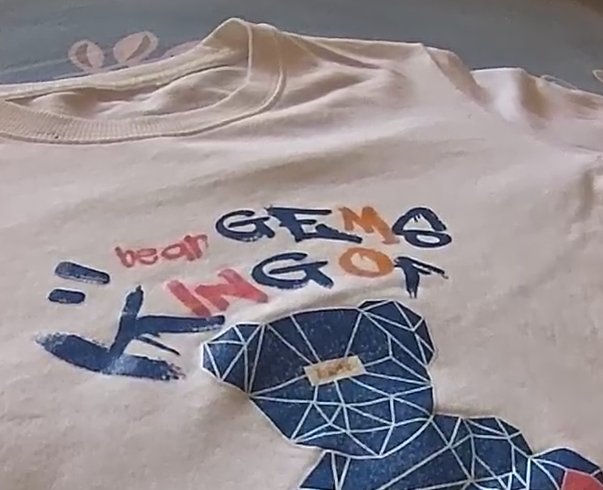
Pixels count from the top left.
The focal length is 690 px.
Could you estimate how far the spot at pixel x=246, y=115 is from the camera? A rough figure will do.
30 cm, roughly.
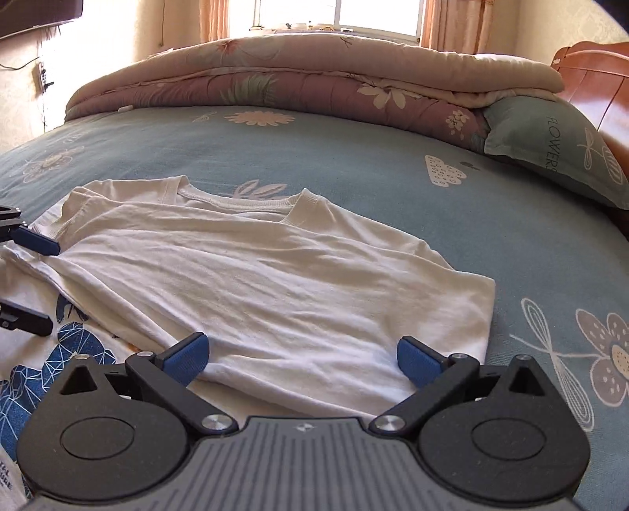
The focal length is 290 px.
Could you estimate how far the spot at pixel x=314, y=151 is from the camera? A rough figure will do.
41 cm, roughly.
